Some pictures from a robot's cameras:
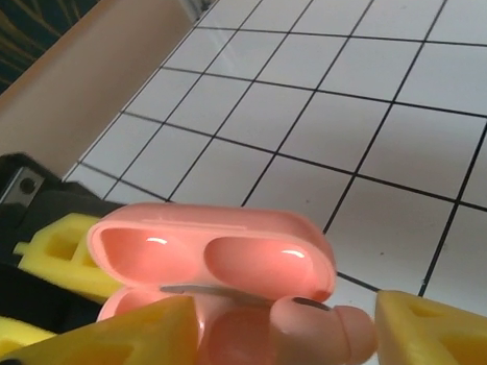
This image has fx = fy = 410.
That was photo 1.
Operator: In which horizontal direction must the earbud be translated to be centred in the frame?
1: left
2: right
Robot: 1
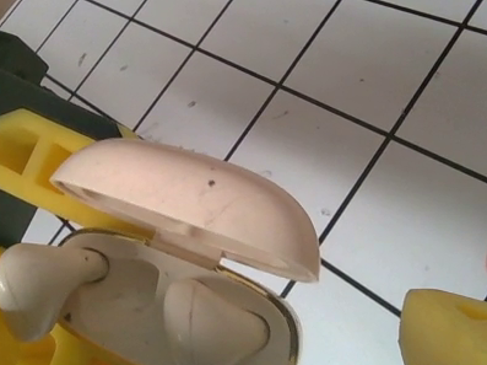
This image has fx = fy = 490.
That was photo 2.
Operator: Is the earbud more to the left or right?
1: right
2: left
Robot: 2
